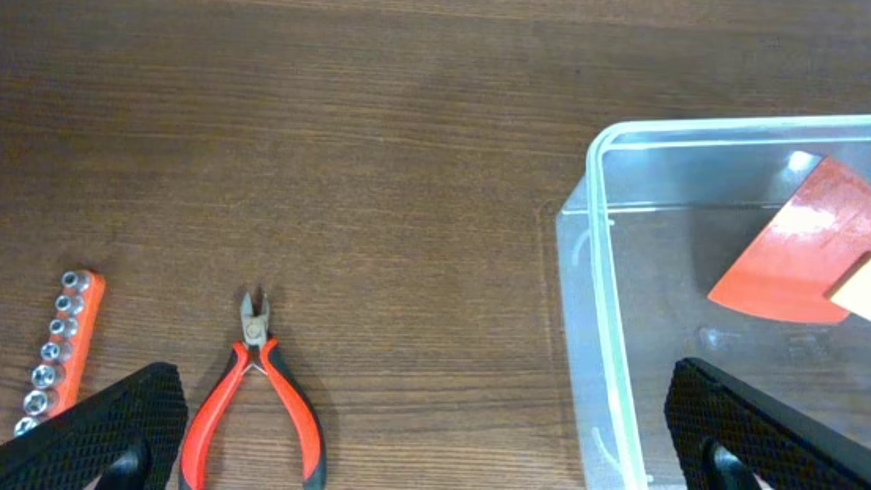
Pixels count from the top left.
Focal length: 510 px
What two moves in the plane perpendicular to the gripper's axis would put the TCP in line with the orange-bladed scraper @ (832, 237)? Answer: right by 21.9 centimetres, down by 6.3 centimetres
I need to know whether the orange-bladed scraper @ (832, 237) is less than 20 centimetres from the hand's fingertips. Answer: no
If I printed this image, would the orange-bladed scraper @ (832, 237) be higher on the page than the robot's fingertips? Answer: yes
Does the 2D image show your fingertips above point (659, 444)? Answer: yes
